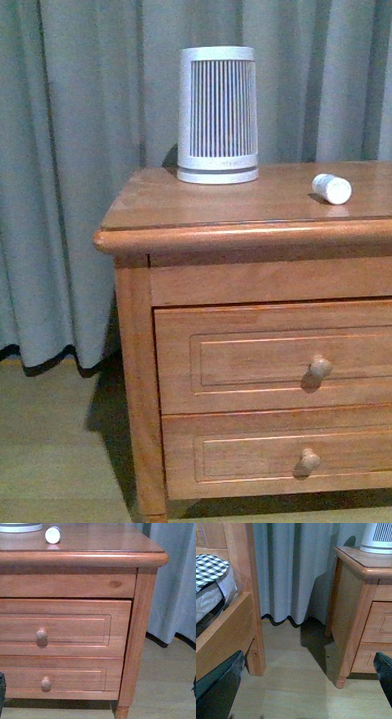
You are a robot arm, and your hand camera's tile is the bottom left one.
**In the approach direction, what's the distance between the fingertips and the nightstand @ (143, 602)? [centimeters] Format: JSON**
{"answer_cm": 35.6}

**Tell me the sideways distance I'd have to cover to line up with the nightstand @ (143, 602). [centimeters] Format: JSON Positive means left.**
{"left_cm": -12.0}

